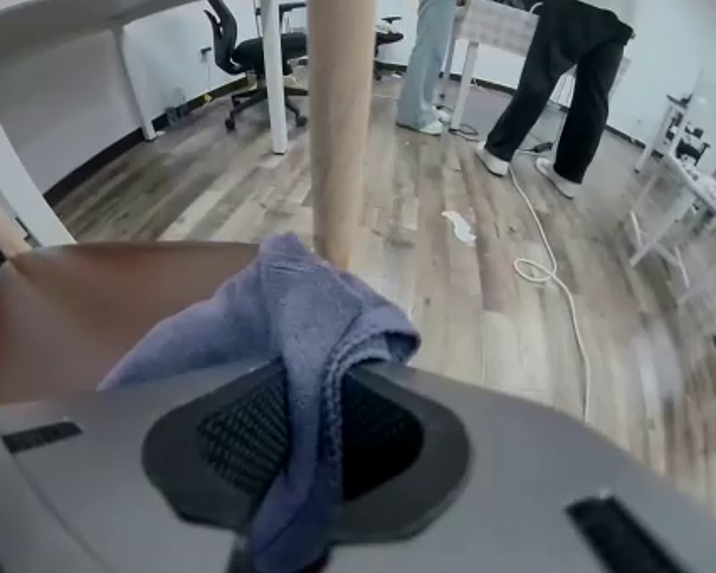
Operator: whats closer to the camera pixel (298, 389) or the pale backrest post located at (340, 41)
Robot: pale backrest post located at (340, 41)
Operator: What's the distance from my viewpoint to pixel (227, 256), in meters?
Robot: 0.154
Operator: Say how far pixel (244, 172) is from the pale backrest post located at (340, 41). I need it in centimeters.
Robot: 101.2
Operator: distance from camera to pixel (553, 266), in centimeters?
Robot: 77.2
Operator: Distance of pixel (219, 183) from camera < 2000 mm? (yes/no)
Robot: yes
